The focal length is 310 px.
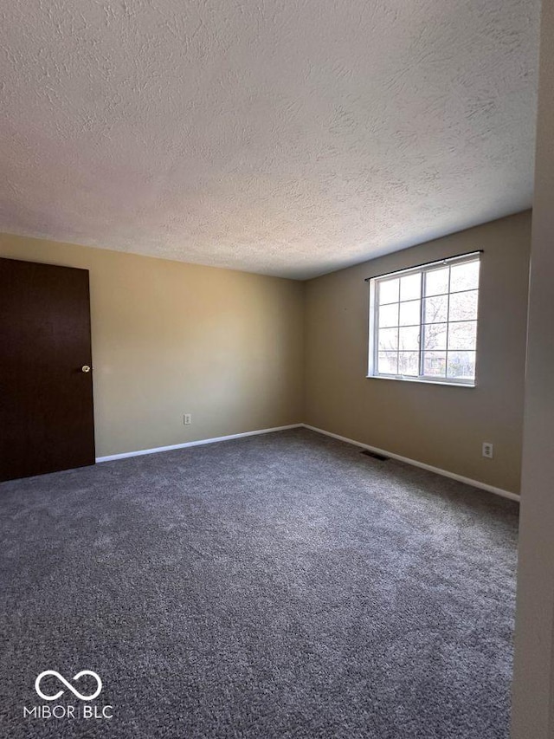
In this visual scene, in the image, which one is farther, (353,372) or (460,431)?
(353,372)

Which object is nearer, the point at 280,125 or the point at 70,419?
the point at 280,125

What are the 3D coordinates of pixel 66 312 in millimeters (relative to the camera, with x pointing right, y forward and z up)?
(-2139, 3143, 580)

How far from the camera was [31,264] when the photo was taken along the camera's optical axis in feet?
9.73

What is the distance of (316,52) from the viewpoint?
1.15 meters

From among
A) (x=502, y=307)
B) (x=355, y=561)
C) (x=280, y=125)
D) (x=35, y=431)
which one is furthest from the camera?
(x=35, y=431)

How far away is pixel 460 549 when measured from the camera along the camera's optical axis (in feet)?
6.24

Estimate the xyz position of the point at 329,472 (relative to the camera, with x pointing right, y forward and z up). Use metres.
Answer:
(0.52, 3.10, -1.03)

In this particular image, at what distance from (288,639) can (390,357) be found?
2952 millimetres

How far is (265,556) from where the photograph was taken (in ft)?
6.01

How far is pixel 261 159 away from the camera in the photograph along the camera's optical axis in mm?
1769

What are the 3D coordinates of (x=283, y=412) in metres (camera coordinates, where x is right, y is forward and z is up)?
(0.10, 4.77, -0.67)

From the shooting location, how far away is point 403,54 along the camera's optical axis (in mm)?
1158

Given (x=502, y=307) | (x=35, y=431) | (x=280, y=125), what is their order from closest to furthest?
(x=280, y=125) < (x=502, y=307) < (x=35, y=431)

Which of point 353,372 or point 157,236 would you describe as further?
point 353,372

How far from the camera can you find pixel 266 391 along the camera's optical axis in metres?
4.60

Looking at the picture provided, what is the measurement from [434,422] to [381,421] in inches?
25.3

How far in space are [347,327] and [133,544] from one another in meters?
3.25

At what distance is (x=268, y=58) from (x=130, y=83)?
58cm

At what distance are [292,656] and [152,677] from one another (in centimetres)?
53

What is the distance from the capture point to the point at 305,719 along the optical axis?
1.02 m

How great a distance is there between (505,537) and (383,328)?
232cm

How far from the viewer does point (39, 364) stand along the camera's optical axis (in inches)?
120
